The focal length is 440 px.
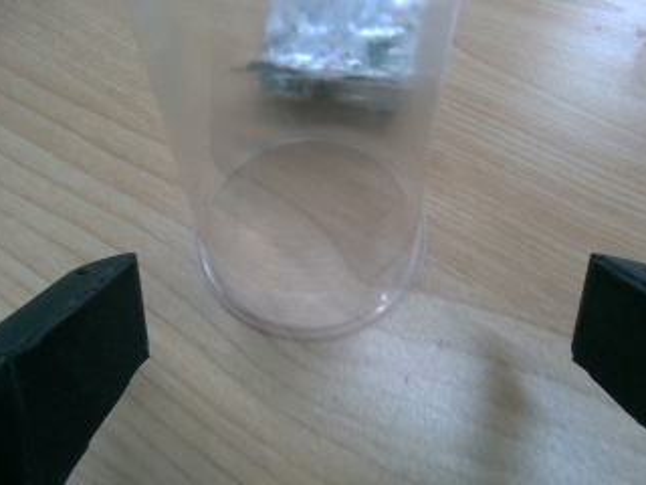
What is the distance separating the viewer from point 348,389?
112 millimetres

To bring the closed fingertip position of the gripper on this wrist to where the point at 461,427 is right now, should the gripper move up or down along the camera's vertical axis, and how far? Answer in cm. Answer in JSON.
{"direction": "down", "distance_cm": 3.9}

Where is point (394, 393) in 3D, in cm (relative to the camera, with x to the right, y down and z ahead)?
(1.8, 3.8, 11.1)

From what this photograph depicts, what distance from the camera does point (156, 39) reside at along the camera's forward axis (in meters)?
0.17

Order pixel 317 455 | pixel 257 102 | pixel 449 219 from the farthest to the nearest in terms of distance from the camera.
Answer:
1. pixel 257 102
2. pixel 449 219
3. pixel 317 455

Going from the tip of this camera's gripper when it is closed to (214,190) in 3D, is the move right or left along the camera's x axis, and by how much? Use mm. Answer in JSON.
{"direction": "left", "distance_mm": 42}

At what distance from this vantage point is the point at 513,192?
13.7cm

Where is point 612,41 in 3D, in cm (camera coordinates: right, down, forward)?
(11.1, -7.7, 16.8)

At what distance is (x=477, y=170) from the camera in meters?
0.14

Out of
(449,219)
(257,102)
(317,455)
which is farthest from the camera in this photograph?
(257,102)

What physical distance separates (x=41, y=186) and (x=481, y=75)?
0.515ft

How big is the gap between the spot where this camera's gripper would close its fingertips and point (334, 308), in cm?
1.5

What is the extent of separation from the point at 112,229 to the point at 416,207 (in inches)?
3.70

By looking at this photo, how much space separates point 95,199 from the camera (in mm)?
139

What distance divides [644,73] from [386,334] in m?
0.14

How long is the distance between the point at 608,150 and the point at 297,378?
124mm

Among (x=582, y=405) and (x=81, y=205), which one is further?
(x=81, y=205)

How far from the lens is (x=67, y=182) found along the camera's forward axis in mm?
142

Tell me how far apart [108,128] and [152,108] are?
17 mm

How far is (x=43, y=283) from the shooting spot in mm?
126

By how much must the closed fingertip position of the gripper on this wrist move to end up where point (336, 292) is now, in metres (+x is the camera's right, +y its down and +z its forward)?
(-0.004, 0.008, 0.011)

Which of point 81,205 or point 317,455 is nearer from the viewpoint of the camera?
point 317,455

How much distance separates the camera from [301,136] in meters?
0.15

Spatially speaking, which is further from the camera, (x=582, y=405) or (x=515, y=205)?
(x=515, y=205)

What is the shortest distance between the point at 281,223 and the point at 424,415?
67 millimetres

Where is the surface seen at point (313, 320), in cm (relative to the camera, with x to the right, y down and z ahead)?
(-0.3, 2.1, 12.0)

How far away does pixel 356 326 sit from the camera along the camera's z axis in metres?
0.12
